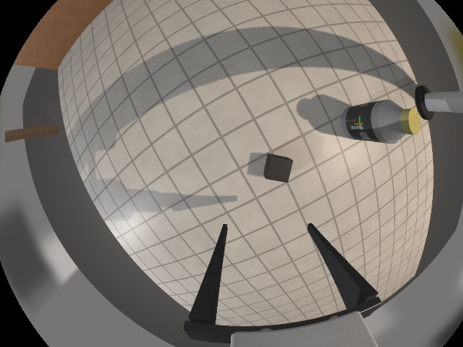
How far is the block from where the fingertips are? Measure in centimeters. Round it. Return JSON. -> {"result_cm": 9}
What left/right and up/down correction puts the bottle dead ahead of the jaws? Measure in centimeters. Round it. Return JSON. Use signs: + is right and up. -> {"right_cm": 14, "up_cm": 12}
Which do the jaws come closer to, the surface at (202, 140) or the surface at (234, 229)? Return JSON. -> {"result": "surface at (234, 229)"}
